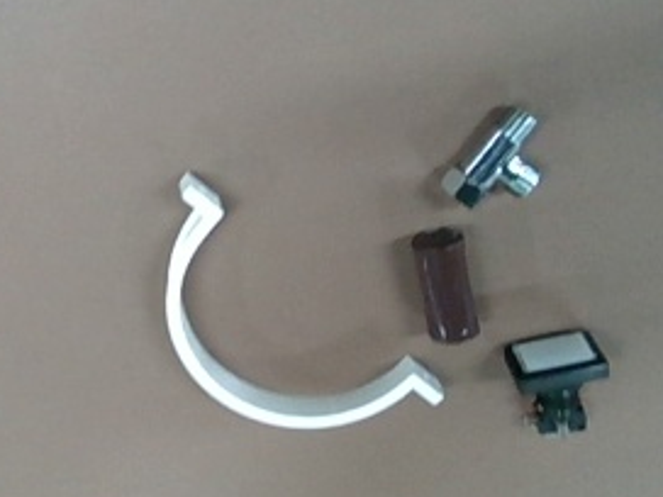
depth at the spot at pixel (244, 471) (centimetres):
61.0
depth to the spot at pixel (235, 412) (centimetres):
59.4
the spot at pixel (71, 391) distance from viewpoint (centimetres):
57.7
the spot at pixel (76, 481) distance from viewpoint (centimetres):
60.1
the spot at pixel (332, 181) depth value (centimetres):
54.3
the spot at pixel (47, 332) z-depth (centimetres):
56.0
the spot at pixel (313, 118) depth value (centimetres):
52.9
